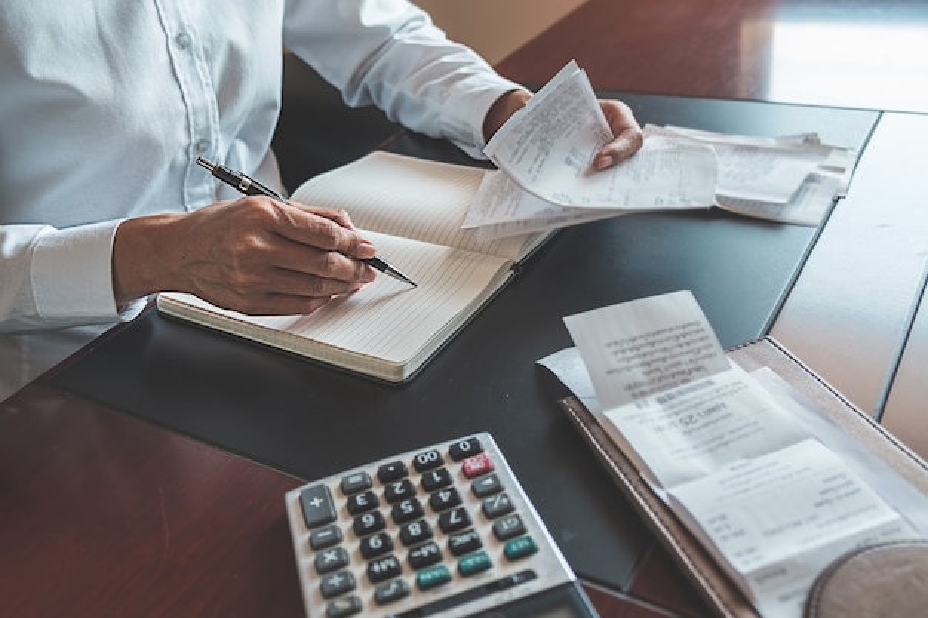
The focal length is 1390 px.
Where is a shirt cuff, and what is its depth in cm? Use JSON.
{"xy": [76, 274], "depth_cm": 87.0}
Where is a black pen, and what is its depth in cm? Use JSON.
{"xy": [270, 193], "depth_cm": 91.6}
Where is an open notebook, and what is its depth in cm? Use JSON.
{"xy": [386, 303], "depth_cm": 86.0}
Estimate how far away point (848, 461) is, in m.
0.700
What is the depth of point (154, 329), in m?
0.880
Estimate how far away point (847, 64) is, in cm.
114.8
